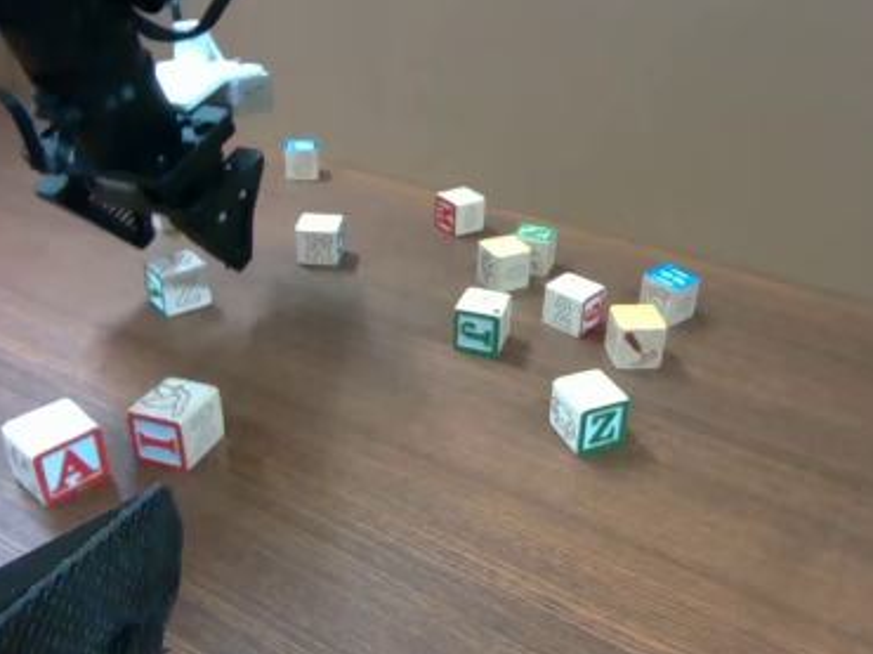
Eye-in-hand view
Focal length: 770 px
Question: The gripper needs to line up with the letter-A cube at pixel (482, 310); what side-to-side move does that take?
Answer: left 4.5 centimetres

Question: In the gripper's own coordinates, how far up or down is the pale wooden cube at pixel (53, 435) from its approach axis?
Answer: down 13.9 centimetres

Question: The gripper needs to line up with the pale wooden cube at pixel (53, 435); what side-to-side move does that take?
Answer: left 21.9 centimetres

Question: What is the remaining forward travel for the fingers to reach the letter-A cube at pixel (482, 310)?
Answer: 34.2 centimetres

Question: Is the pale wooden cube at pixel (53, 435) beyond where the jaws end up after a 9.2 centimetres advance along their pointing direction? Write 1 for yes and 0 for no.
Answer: 1

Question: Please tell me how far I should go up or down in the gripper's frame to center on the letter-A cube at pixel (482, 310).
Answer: down 15.6 centimetres

